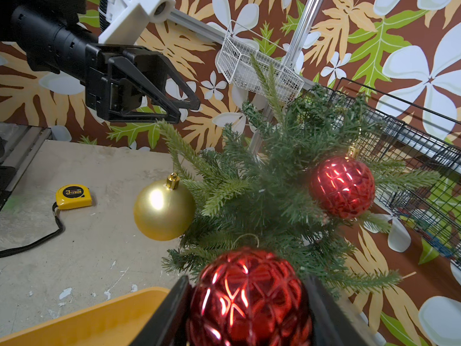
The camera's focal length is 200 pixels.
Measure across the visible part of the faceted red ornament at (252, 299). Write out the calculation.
True size ≈ 4.5 cm
Edge pixels: (191, 299), (307, 299)
Size in the image = 307 - 191 = 116 px
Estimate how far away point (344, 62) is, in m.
0.596
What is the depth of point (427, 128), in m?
0.424
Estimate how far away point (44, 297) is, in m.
0.304
